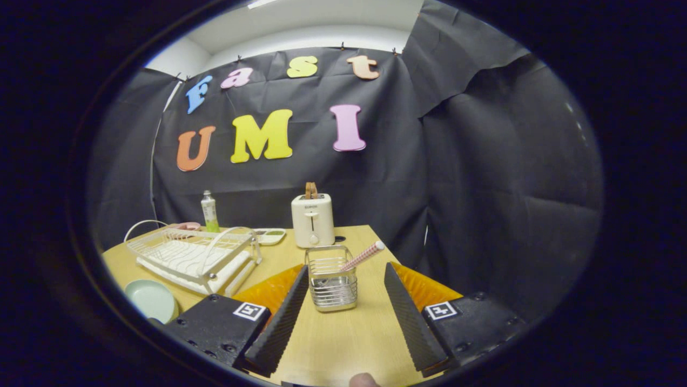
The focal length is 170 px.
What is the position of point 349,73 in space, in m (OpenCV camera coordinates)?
(0.026, -0.835, 0.802)

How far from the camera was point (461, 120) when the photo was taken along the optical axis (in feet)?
1.653

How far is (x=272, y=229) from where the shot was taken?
666 millimetres

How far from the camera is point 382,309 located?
0.203 metres

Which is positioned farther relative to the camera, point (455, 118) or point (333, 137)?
point (333, 137)

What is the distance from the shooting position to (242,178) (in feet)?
2.514

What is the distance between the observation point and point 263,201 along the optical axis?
30.78 inches

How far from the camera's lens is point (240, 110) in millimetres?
749

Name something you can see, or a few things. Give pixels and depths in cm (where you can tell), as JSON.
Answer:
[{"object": "pale green round plate", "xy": [151, 299]}, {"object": "white wire dish rack", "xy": [194, 257]}, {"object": "metal wire basket", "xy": [331, 278]}, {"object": "cream toaster", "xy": [312, 219], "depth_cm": 47.6}, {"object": "pink-checked-handled spoon", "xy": [364, 255]}]

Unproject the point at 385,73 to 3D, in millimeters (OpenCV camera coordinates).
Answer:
(252, -856, 800)

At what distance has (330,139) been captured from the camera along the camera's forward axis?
0.813 m

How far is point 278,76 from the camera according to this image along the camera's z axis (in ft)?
2.499

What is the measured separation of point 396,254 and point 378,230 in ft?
0.662

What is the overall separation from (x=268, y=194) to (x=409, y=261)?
2.833 feet

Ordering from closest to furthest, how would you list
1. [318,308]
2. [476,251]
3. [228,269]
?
[318,308] < [228,269] < [476,251]

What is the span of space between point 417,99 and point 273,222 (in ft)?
3.585

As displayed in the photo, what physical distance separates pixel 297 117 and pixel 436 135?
2.281ft

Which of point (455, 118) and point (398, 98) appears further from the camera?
point (398, 98)
